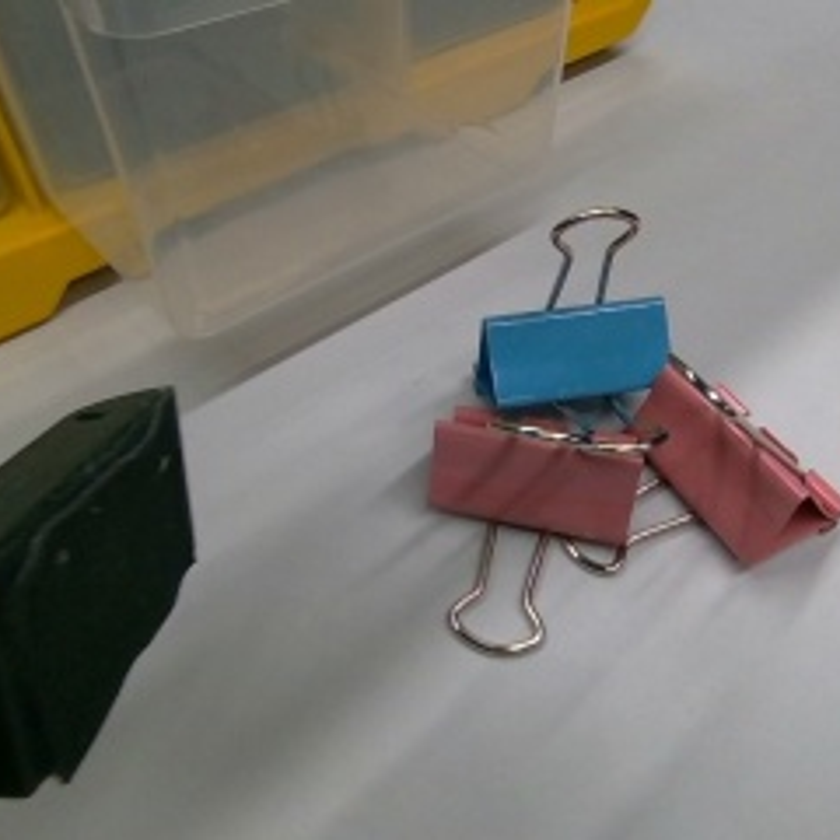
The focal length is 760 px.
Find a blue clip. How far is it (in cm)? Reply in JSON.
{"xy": [579, 351], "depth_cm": 16.7}
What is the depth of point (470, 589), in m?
0.151
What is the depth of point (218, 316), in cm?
16.3
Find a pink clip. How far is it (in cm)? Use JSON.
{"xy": [764, 498], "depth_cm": 14.8}
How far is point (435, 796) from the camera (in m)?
0.125
